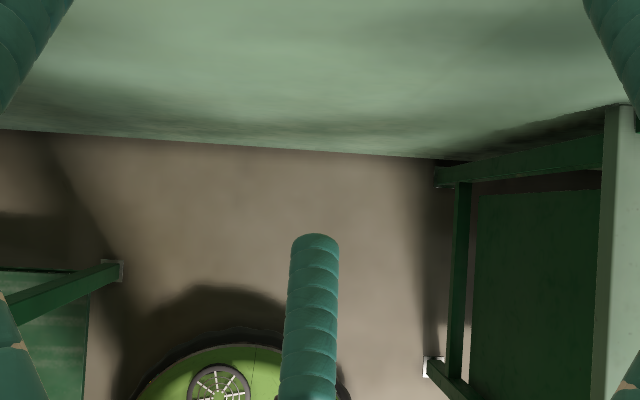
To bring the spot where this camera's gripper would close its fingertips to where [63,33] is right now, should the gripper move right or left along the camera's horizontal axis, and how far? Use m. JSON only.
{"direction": "left", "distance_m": 0.249}

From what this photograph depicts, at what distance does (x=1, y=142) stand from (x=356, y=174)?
895 mm

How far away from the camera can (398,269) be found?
1554 millimetres

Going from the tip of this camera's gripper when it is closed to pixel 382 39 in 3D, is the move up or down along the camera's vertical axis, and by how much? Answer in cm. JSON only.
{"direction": "up", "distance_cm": 11.8}

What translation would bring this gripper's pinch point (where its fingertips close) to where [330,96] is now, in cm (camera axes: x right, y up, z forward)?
(1.2, 11.5, 67.1)

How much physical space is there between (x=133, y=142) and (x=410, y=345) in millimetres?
888

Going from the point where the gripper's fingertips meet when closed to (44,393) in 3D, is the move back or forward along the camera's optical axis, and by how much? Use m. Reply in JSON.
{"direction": "back", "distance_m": 0.067}

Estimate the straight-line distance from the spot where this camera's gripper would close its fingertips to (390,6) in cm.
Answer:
33.7

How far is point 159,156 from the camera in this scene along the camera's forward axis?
150.4 centimetres

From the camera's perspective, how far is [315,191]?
5.043ft

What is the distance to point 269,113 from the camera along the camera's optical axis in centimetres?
97.6

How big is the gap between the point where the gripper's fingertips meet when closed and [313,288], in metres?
0.055

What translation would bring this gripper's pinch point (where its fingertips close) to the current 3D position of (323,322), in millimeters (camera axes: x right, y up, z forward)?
(-1, -56, 21)

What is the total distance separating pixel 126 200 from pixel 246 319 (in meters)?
0.430

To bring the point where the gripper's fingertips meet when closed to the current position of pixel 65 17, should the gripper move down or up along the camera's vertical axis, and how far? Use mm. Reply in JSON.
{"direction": "up", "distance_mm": 135}

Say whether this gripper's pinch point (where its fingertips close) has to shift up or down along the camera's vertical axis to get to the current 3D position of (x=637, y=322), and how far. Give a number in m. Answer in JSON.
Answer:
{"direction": "down", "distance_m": 0.173}

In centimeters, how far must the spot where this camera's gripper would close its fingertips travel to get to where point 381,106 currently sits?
73.6

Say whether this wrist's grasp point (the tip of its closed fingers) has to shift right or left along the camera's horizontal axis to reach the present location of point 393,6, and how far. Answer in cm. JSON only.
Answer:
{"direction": "right", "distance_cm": 5.2}

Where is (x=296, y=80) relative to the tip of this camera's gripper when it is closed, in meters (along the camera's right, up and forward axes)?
(-0.031, 0.119, 0.585)

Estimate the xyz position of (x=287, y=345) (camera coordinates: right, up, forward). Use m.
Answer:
(-0.008, -0.036, 0.147)
